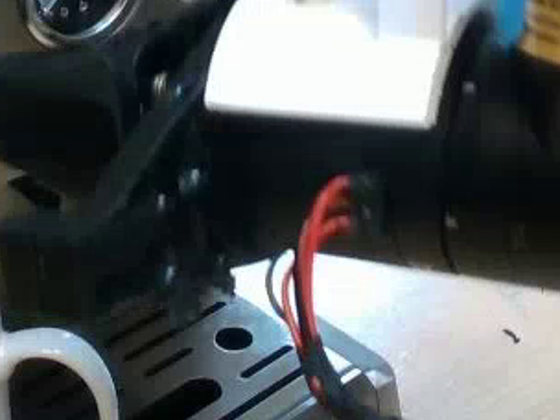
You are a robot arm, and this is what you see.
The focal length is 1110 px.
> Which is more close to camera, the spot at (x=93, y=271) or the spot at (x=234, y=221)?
The spot at (x=93, y=271).
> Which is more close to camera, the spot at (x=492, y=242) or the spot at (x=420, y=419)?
The spot at (x=492, y=242).
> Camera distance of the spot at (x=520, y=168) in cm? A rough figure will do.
Approx. 22 cm.
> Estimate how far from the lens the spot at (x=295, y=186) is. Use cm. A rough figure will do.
Approx. 24 cm.
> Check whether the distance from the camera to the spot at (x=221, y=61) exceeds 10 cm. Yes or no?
Yes.
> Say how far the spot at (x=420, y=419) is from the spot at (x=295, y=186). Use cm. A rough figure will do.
Approx. 36 cm.
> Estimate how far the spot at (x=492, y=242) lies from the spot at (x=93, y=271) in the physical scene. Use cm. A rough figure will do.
Approx. 8 cm.
